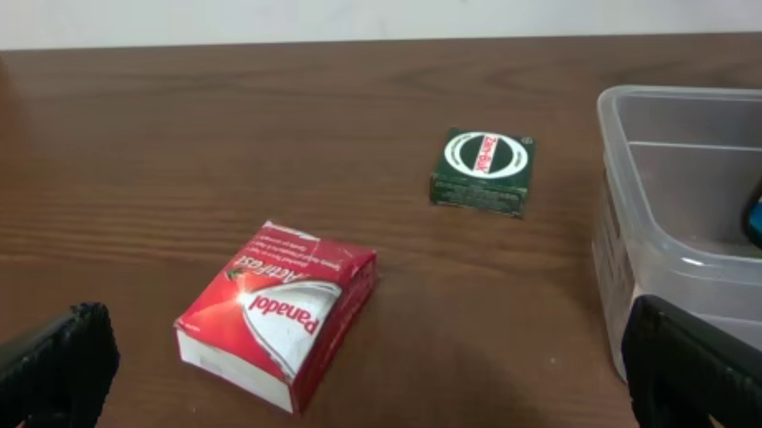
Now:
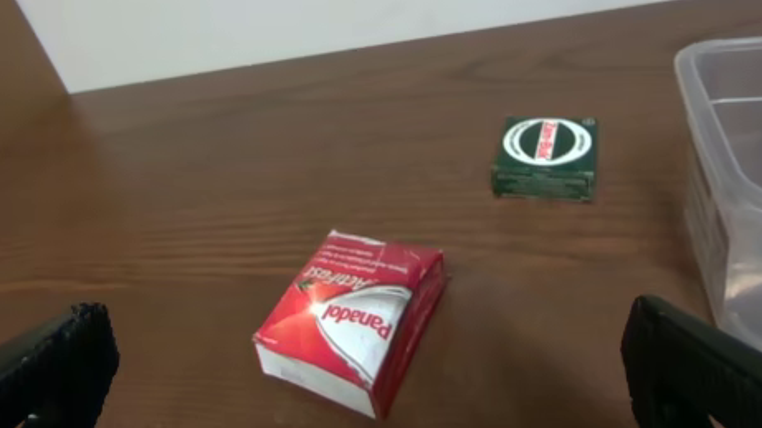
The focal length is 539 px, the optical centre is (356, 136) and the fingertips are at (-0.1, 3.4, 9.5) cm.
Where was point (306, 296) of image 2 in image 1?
[234, 285]
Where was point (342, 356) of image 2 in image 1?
[266, 348]
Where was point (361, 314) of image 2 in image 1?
[289, 307]
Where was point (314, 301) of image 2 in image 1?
[242, 291]
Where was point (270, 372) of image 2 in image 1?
[188, 360]
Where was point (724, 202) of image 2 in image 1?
[632, 244]
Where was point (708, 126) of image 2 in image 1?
[623, 165]
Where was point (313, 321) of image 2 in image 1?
[239, 311]
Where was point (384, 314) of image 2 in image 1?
[312, 310]
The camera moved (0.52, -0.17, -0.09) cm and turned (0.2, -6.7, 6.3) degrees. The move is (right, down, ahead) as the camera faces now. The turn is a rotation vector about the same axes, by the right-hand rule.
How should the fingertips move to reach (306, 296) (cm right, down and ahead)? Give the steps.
In image 1: (234, 285)
Lens distortion: small
Without the rotation = (234, 285) rotated by (-0.2, 6.7, -6.3) degrees = (315, 293)
Parallax in x = 315 - 306 = 9 px, too small to triangulate
Estimated depth: about 28.2 cm
Right of the camera = (x - centre x) * depth / focal length = (306 - 356) * 28.2 / 539 = -2.6 cm
Down from the camera = (y - centre y) * depth / focal length = (296 - 136) * 28.2 / 539 = 8.4 cm
From the fingertips = (right, down, depth) - fingertips = (-2.6, 8.4, 28.2) - (-0.1, 3.4, 9.5) = (-2.5, 5.0, 18.7) cm
Between the fingers? no
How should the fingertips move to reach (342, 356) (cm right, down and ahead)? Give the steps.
In image 1: (266, 348)
Lens distortion: small
Without the rotation = (266, 348) rotated by (-0.2, 6.7, -6.3) degrees = (353, 353)
Parallax in x = 353 - 342 = 11 px
Pixels from centre = 353 - 356 = -3 px
Depth = (focal length * move right - pixels from centre * move ahead) / parallax = (539 * 0.52 - (-3) * (-0.09)) / 11 = (280.28 - 0.27) / 11 = 280.01 / 11 = 25.5 cm
Right of the camera = (x - centre x) * depth / focal length = (342 - 356) * 25.5 / 539 = -0.7 cm
Down from the camera = (y - centre y) * depth / focal length = (356 - 136) * 25.5 / 539 = 10.4 cm
From the fingertips = (right, down, depth) - fingertips = (-0.7, 10.4, 25.5) - (-0.1, 3.4, 9.5) = (-0.6, 7.0, 16.0) cm
Between the fingers? no
